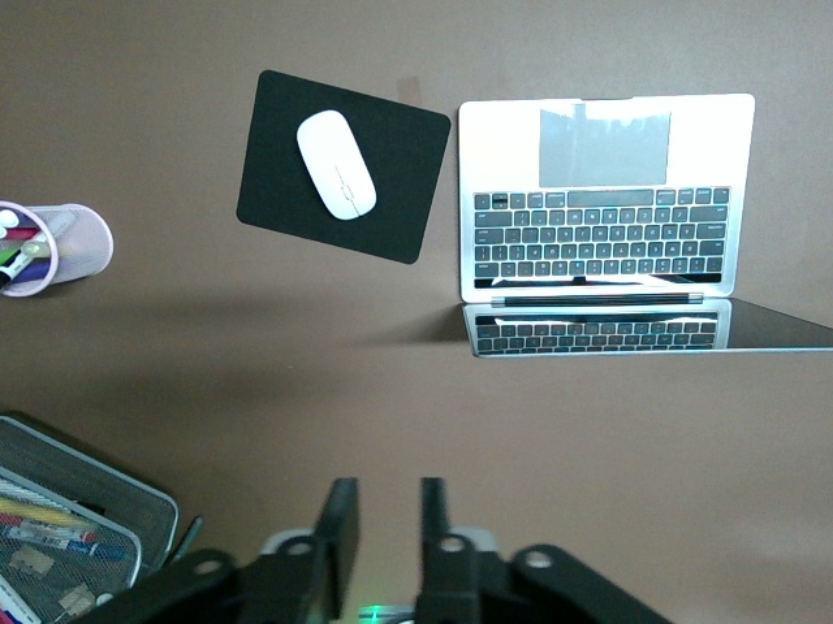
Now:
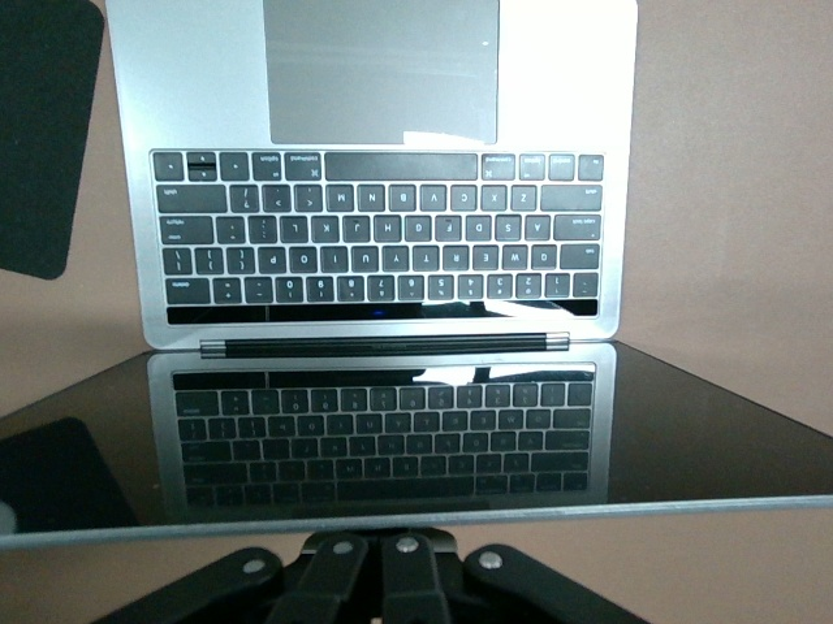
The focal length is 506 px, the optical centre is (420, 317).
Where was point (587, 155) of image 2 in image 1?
[719, 188]
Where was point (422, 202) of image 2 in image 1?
[620, 218]
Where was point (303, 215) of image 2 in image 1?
[553, 227]
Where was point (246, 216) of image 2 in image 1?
[522, 228]
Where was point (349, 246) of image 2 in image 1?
[577, 244]
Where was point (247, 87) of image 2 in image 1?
[528, 157]
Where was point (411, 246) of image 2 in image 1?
[613, 243]
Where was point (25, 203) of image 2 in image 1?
[402, 223]
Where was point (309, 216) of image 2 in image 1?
[556, 227]
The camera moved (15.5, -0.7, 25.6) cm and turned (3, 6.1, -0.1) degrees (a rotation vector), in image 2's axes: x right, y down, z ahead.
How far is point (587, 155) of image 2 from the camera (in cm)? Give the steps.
In image 1: (719, 188)
Lens distortion: small
Without the rotation = (719, 188) rotated by (-3, -6.1, 0.1) degrees = (648, 222)
Parallax in y = 222 - 155 = 67 px
Pixels from centre = 222 - 317 = -95 px
Depth = (focal length * move down - pixels from centre * move ahead) / parallax = (506 * (-0.7) - (-95) * 25.6) / 67 = (-354.2 - (-2432)) / 67 = 2077.8 / 67 = 31.0 cm
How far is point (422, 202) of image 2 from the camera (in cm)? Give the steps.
In image 1: (620, 218)
Lens distortion: small
Without the rotation = (620, 218) rotated by (-3, -6.1, 0.1) degrees = (559, 249)
Parallax in x = 559 - 422 = 137 px
Pixels from centre = 559 - 420 = 139 px
Depth = (focal length * move right - pixels from centre * move ahead) / parallax = (506 * 15.5 - 139 * 25.6) / 137 = (7843 - 3558.4) / 137 = 4284.6 / 137 = 31.3 cm
